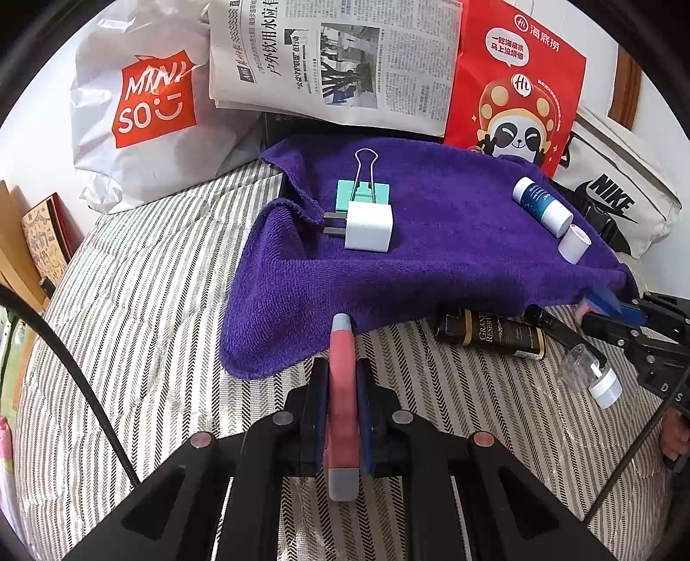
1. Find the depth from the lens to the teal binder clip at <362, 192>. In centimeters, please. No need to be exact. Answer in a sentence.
The range from the camera to the teal binder clip at <362, 192> is 19 cm.
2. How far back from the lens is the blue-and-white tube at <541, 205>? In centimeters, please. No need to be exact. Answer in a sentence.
The blue-and-white tube at <541, 205> has a depth from the camera of 21 cm.
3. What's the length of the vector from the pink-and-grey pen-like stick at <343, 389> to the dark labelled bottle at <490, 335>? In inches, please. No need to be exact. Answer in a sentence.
The distance from the pink-and-grey pen-like stick at <343, 389> to the dark labelled bottle at <490, 335> is 3 in.
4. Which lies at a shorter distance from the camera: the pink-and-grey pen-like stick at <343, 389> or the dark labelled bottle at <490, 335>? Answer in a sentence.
Of the two, the pink-and-grey pen-like stick at <343, 389> and the dark labelled bottle at <490, 335>, the one nearest the camera is the pink-and-grey pen-like stick.
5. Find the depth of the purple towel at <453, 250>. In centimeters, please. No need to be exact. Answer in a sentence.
Relative to the camera, the purple towel at <453, 250> sits at a depth of 18 cm.
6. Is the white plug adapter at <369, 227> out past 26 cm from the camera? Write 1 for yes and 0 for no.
0
